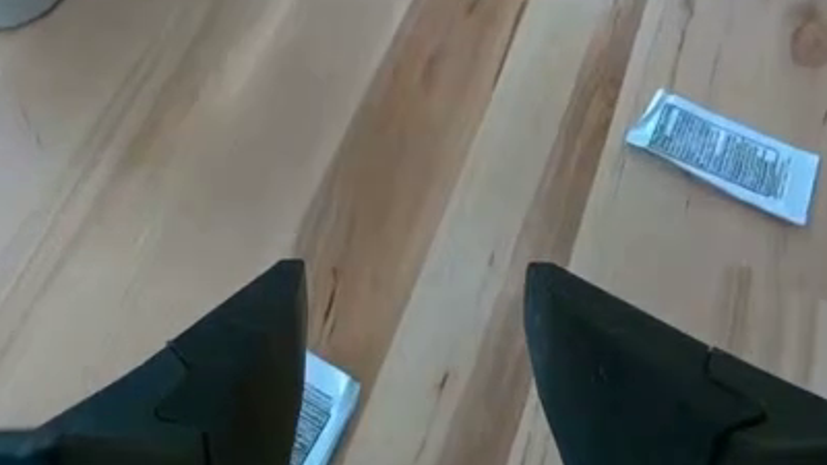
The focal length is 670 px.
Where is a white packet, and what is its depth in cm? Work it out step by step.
Location: (766, 172)
Endpoints: (640, 120), (812, 192)
Span in the image = √((812 - 640)² + (192 - 120)²) = 186 px
Actual span ≈ 6.3 cm
Distance from the camera = focal length · actual span / span in the image = 670 · 6.3 / 186 = 22.7 cm
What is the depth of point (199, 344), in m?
0.074
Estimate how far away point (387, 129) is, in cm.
24.8
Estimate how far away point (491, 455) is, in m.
0.198
